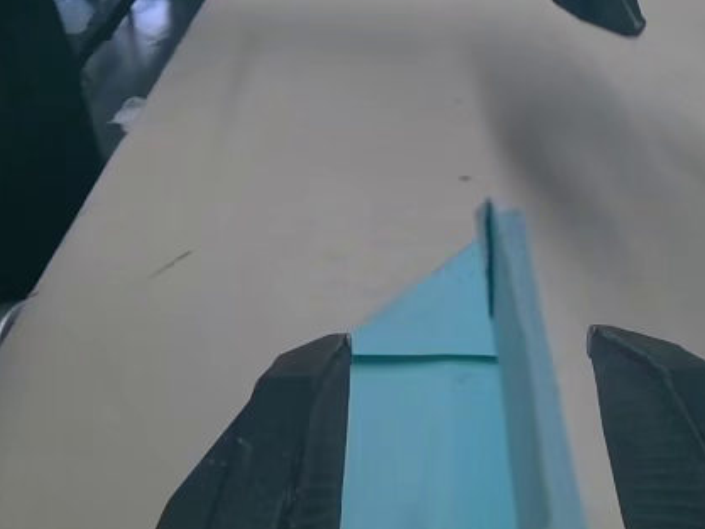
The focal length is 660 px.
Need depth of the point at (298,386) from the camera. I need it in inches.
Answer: 3.1 inches
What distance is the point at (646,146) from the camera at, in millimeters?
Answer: 270 millimeters
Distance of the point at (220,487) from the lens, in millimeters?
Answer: 67 millimeters
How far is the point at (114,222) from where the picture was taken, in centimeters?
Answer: 25.4 centimeters
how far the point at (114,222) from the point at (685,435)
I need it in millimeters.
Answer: 227 millimeters
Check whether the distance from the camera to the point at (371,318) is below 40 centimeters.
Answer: Yes
